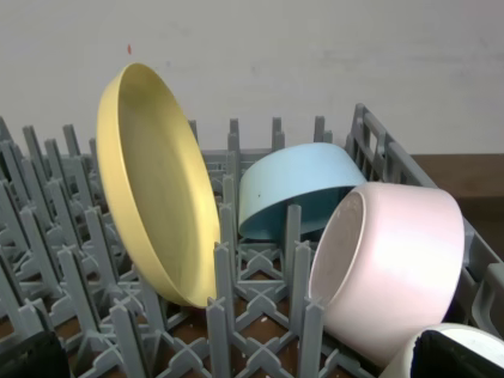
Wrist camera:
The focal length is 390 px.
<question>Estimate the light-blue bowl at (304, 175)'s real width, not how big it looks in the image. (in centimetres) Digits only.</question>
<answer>10.1</answer>
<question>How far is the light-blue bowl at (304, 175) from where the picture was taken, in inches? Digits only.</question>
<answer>11.8</answer>
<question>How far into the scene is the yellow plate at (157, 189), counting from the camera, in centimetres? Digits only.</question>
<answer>31.7</answer>
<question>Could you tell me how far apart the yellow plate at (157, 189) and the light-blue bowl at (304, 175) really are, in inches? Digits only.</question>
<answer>4.7</answer>
